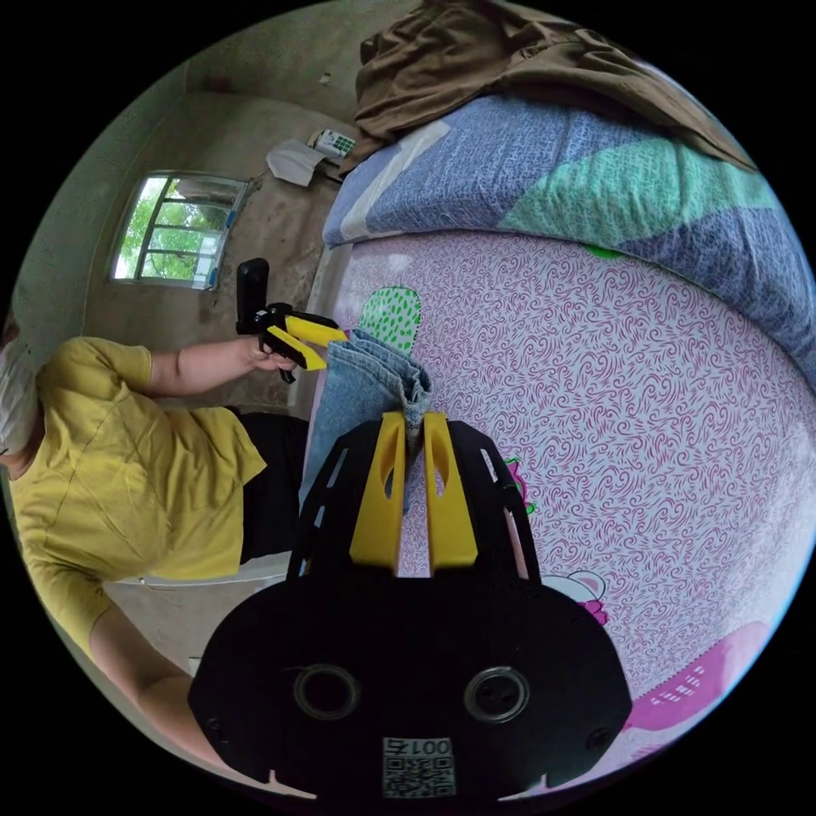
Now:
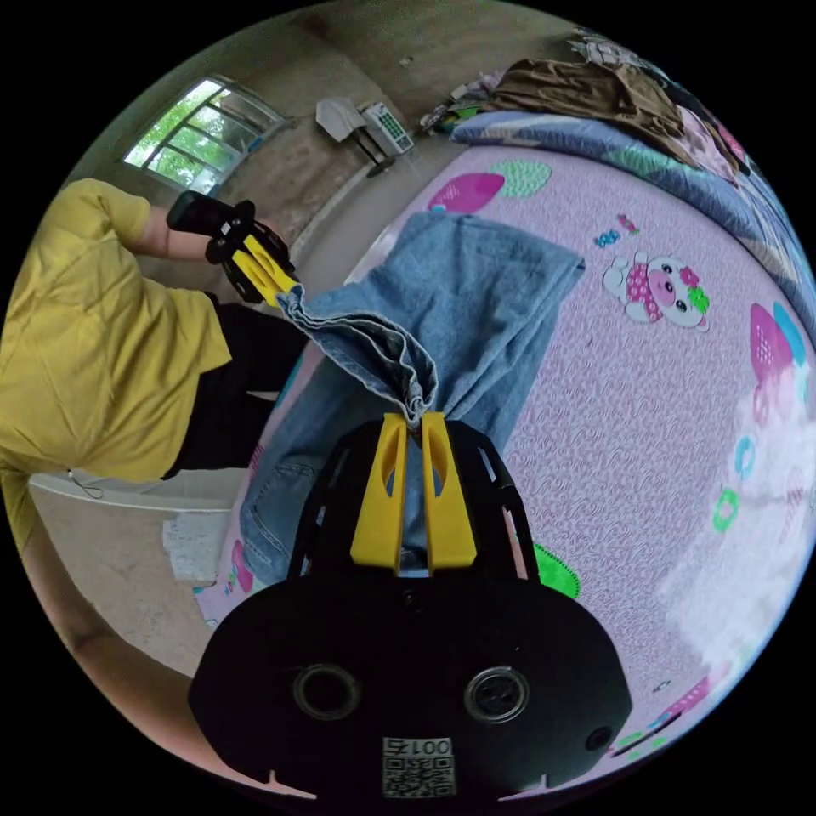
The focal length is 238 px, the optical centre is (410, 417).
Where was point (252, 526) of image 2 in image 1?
hidden
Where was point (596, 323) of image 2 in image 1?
[563, 458]
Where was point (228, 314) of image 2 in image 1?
[252, 422]
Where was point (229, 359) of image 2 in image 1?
[264, 465]
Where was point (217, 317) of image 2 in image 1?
[244, 428]
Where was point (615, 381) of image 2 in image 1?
[582, 541]
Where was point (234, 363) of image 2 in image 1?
[270, 468]
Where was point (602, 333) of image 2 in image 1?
[571, 475]
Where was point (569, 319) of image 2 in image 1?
[526, 454]
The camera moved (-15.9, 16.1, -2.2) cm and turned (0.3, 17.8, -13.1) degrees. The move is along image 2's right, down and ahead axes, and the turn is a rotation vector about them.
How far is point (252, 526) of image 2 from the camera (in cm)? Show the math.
In image 1: hidden, so can't triangulate
Depth by eye ≈ 33.4 cm
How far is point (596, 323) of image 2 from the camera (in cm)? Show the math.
In image 1: (563, 458)
Lens distortion: too large to triangulate
Depth by eye ≈ 21.2 cm
